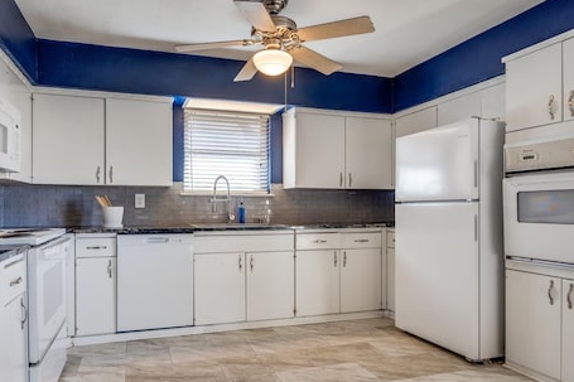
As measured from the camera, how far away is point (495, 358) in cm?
305

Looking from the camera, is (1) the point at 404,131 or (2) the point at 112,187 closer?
(2) the point at 112,187

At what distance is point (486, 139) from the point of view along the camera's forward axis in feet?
9.92

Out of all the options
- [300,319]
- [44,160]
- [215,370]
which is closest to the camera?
[215,370]

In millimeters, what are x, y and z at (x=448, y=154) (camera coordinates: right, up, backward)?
(1186, 269, -3169)

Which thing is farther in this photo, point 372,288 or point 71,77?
point 372,288

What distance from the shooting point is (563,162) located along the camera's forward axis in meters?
2.56

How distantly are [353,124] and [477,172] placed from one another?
1.63 m

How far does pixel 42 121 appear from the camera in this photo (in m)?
3.22

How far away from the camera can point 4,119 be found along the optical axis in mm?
2198

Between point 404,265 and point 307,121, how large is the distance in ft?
5.47

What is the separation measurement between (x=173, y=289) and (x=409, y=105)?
3.07m

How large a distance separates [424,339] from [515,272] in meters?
0.97

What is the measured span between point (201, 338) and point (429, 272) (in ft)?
6.38

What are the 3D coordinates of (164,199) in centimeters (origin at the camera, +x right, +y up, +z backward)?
(-121, -9, -388)

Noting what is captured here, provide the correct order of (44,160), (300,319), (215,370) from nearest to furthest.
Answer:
(215,370) < (44,160) < (300,319)

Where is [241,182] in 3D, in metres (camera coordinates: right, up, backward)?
(-0.49, 0.09, -4.28)

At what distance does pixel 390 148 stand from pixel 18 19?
3614 mm

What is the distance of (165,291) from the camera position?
3.32 meters

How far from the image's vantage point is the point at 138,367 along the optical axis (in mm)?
2681

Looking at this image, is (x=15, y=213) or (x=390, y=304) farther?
(x=390, y=304)

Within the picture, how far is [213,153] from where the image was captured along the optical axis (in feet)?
13.7

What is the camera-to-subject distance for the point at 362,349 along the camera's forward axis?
3.20 metres
